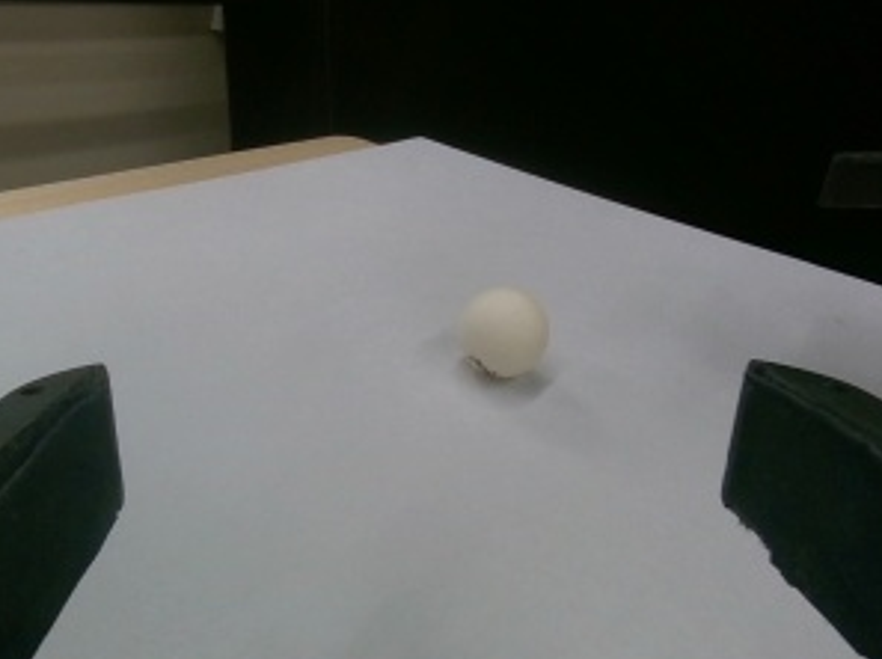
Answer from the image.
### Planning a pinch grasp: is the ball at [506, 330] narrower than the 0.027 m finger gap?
No.

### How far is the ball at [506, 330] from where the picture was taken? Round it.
0.27 m.

